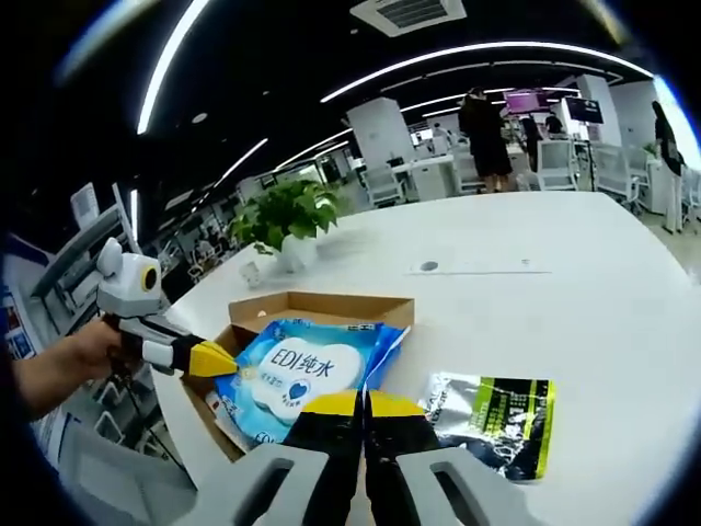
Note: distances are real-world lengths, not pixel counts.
Query: What is the distance between point (219, 297) and point (241, 158), measured point to point?
Result: 538.0 cm.
Query: Is point (219, 297) less than 200 cm away from where the picture was taken? Write 1 for yes and 0 for no.
Result: 1
Query: Need to know if point (513, 232) is further from the camera than point (392, 427). Write 1 for yes and 0 for no.
Result: 1
Query: camera to point (432, 134) distance pls
Result: 482.6 cm.
Query: Could you estimate how far point (220, 423) is from the camera?
Result: 21.2 cm.
